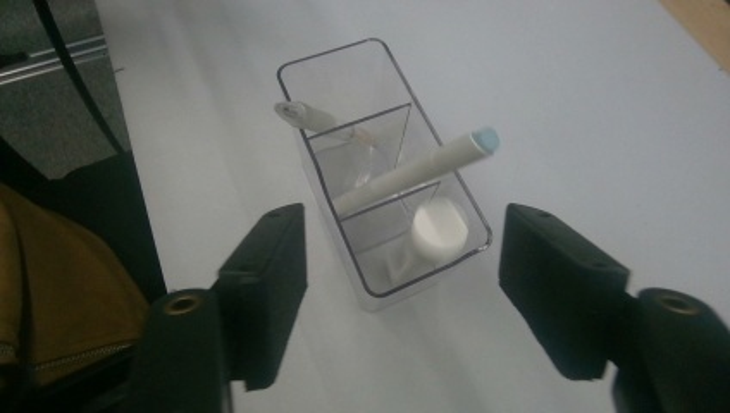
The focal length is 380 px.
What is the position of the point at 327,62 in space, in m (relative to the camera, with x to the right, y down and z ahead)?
(-0.020, -0.078, 0.203)

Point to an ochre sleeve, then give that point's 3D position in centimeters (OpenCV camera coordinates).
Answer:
(61, 284), at (-21.9, 5.7, 26.7)

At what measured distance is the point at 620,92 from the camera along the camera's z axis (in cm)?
32.8

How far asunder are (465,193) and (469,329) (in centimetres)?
11.9

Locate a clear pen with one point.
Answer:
(302, 116)

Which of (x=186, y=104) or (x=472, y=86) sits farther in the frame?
(x=472, y=86)

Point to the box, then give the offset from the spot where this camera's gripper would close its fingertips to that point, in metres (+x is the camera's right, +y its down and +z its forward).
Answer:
(333,52), offset (-0.026, -0.089, 0.087)

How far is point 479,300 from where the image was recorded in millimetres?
257

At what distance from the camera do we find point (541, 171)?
295mm

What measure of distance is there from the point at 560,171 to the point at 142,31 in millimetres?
369

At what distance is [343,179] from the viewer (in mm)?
282

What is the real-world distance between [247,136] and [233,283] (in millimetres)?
244

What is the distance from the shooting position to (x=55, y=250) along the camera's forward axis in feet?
0.931

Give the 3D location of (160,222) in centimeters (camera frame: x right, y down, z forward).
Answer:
(-14.4, 1.2, 26.3)

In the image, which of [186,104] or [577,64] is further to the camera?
[577,64]

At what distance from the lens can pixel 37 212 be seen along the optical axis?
303 millimetres

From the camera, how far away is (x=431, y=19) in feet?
1.131

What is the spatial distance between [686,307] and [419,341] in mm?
197

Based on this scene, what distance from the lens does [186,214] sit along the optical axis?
0.266m

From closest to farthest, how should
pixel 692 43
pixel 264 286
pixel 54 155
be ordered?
pixel 264 286
pixel 692 43
pixel 54 155
